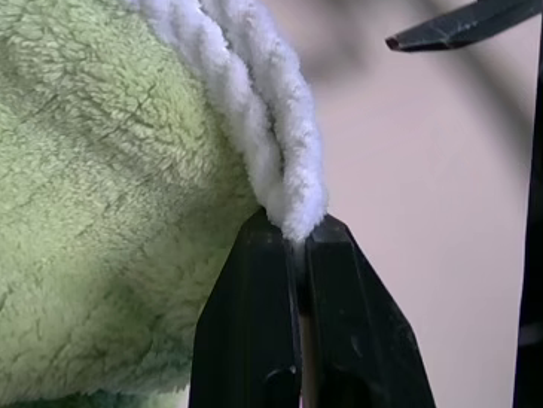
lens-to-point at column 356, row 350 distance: 10.5 cm
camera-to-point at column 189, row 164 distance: 16.3 cm
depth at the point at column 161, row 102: 16.1 cm
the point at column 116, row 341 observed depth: 15.6 cm
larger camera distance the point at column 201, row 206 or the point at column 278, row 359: the point at column 201, row 206
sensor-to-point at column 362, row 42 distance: 33.8 cm
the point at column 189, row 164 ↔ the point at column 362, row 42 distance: 20.7 cm
